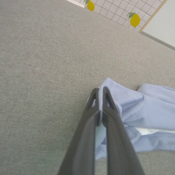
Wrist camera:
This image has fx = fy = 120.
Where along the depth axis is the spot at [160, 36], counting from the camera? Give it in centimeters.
106.2 cm

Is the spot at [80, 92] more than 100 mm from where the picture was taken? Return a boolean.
true

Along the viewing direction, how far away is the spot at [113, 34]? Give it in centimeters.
32.5 cm

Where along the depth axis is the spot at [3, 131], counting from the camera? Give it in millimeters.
149 mm

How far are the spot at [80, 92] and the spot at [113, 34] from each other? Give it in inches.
8.5 in

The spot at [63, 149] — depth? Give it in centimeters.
16.0 cm

